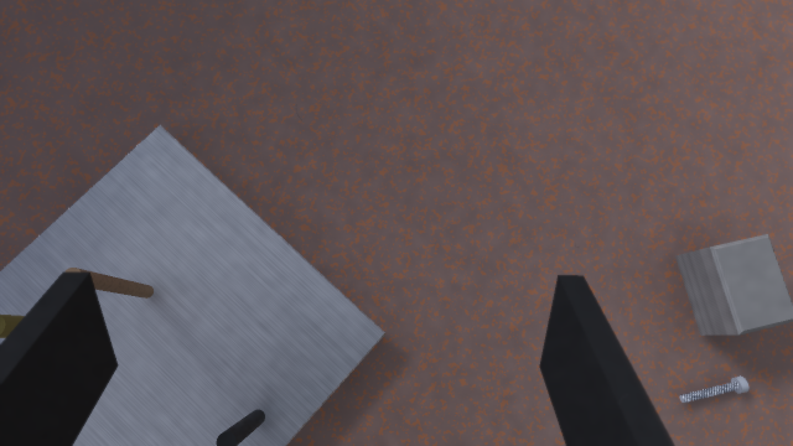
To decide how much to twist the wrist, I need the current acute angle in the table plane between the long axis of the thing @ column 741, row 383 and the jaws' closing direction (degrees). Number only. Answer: 12
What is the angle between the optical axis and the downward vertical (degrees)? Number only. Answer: 12
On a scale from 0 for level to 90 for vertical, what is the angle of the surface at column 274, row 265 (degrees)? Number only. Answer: 0
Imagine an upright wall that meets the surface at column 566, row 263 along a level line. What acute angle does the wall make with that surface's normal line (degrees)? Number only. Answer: 0
